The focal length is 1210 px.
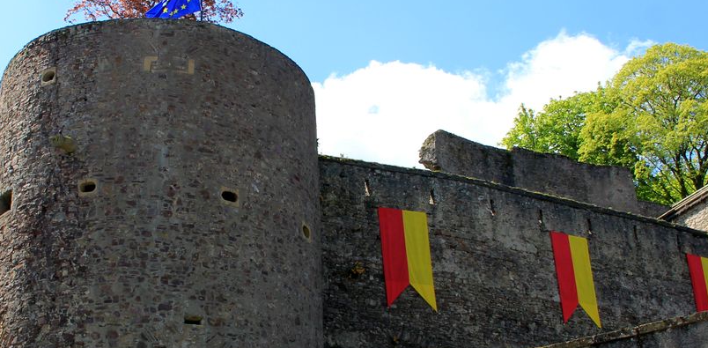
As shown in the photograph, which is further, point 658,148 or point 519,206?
point 658,148

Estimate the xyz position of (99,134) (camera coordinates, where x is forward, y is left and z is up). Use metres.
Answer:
(15.21, 3.20, 0.50)

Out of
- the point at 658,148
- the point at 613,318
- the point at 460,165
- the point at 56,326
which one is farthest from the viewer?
the point at 658,148

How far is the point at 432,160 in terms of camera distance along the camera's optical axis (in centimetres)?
2496

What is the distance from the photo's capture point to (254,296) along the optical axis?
14539mm

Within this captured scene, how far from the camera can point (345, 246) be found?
1871cm

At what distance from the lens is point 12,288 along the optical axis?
14528 millimetres

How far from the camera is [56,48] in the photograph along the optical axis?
53.0 feet

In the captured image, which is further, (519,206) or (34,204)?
(519,206)

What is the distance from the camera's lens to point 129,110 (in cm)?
1536

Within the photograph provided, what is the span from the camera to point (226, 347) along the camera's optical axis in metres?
14.0

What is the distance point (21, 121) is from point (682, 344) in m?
9.21

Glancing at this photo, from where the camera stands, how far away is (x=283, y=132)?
53.2 ft

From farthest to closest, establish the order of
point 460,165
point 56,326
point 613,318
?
point 460,165 → point 613,318 → point 56,326

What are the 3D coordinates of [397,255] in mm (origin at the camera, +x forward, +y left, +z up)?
(19140, -686, -1278)

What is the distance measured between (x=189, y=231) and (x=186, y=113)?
5.61ft

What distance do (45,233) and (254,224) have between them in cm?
256

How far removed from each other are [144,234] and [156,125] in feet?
5.18

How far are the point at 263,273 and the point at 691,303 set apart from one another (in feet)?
35.8

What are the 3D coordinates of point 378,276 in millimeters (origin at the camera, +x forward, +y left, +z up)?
(18698, -372, -1576)

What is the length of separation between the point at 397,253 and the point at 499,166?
25.4 feet

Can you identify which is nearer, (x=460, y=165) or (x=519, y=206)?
(x=519, y=206)

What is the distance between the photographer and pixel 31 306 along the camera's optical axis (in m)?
14.2
